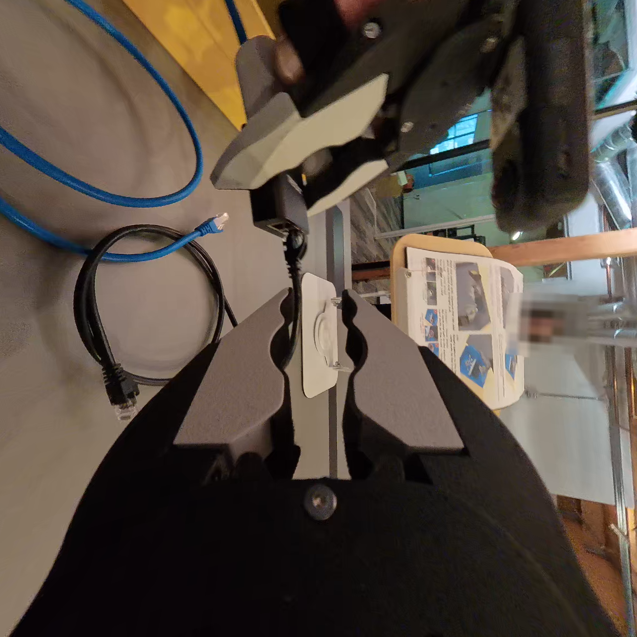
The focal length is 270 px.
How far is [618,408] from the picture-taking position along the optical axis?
10.430 feet

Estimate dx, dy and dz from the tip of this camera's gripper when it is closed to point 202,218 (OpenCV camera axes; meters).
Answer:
(-0.121, -0.089, 0.124)

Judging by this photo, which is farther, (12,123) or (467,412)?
(12,123)

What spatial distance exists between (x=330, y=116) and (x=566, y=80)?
0.096m

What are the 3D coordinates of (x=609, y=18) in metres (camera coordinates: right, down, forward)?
(3.131, -3.231, 2.874)

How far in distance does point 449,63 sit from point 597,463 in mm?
5381

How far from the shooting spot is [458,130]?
196.10 inches

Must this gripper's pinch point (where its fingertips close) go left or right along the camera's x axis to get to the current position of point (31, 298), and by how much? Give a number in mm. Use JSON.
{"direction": "left", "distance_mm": 169}

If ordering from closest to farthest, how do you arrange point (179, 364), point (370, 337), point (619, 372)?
point (370, 337), point (179, 364), point (619, 372)

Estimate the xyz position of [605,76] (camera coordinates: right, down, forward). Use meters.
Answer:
(3.138, -2.652, 2.924)

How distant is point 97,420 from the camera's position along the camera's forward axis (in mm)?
185

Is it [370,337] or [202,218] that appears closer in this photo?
[370,337]

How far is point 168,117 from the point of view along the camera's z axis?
24.6 cm

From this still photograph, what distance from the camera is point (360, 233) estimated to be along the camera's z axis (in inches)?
138.65

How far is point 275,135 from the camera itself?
11.8 centimetres

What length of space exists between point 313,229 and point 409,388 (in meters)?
0.493

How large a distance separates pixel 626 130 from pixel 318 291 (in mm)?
3817

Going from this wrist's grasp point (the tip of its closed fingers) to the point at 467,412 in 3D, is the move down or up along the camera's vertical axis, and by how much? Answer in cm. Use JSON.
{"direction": "down", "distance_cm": 4.0}

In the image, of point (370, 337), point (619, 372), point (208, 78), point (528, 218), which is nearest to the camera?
point (370, 337)

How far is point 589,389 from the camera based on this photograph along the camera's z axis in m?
3.588

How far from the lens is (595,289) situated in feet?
10.302

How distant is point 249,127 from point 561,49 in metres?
0.132

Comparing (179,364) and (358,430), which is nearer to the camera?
(358,430)

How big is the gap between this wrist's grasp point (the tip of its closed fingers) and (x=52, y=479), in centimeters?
19.8

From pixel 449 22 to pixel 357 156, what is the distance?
0.232ft

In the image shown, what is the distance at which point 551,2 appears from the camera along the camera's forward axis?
10.8cm

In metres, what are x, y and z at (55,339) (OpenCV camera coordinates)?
(-0.164, 0.013, 0.167)
